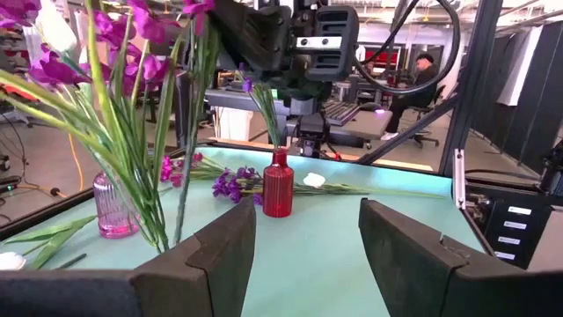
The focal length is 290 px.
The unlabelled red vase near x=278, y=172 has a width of 5.2 cm.
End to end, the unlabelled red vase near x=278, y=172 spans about 13.1 cm.
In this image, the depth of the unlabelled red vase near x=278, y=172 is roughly 52.4 cm.
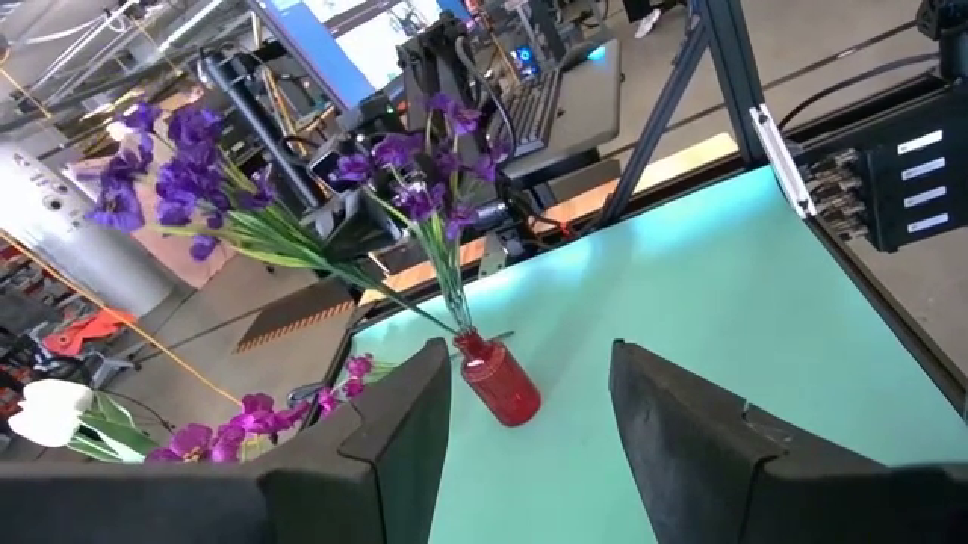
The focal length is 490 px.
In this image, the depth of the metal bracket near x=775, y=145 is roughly 59.4 cm.
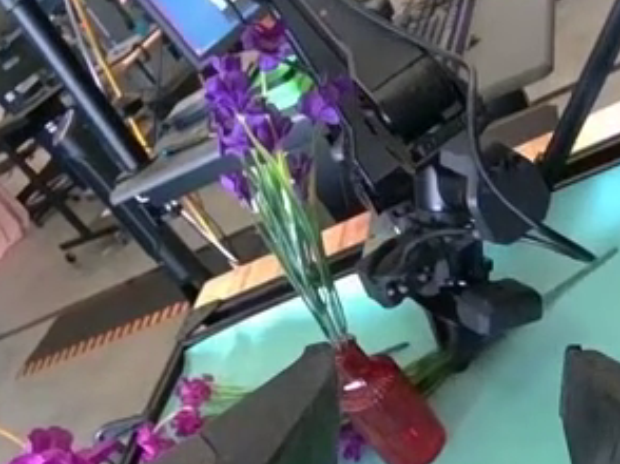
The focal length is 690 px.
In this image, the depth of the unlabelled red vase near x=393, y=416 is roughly 53.5 cm.
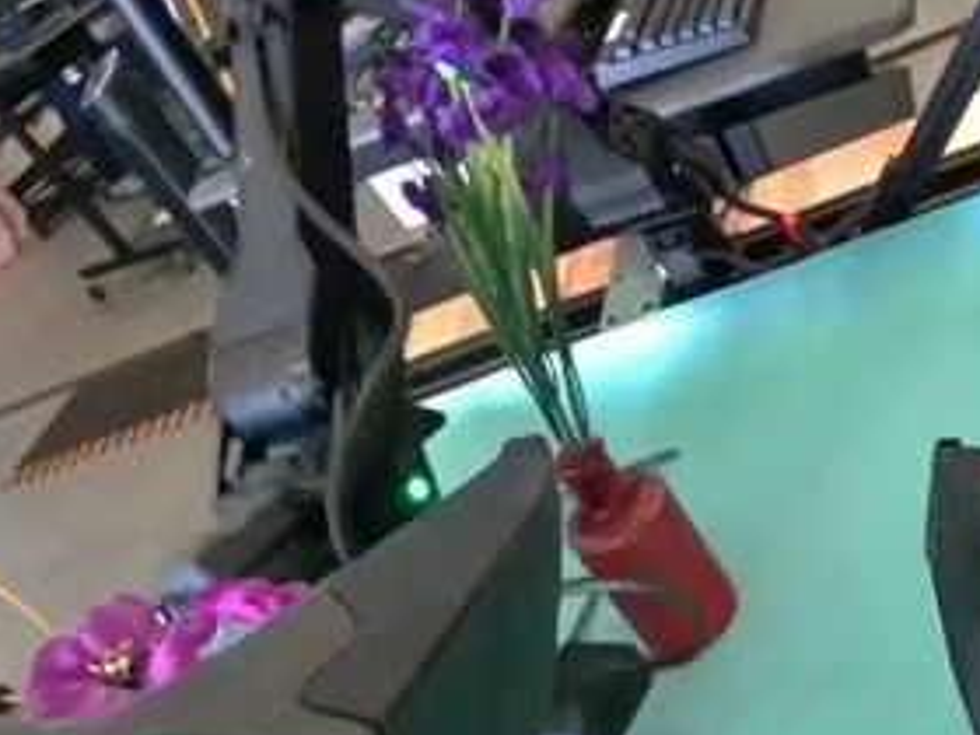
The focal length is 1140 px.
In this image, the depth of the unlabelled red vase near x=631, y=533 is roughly 55.6 cm.
